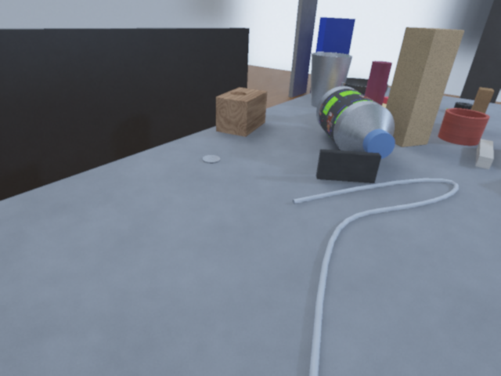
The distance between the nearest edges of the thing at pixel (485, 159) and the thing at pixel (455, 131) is 0.8cm.
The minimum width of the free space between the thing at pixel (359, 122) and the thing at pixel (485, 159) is 11.1cm.
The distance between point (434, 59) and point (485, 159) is 13.7cm.
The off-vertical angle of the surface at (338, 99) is 52°.
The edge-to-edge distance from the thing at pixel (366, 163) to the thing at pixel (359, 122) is 1.1cm.
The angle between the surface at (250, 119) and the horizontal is 90°.
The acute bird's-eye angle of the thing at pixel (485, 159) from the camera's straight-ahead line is 32°.
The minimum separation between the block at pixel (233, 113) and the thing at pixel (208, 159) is 8.3cm.
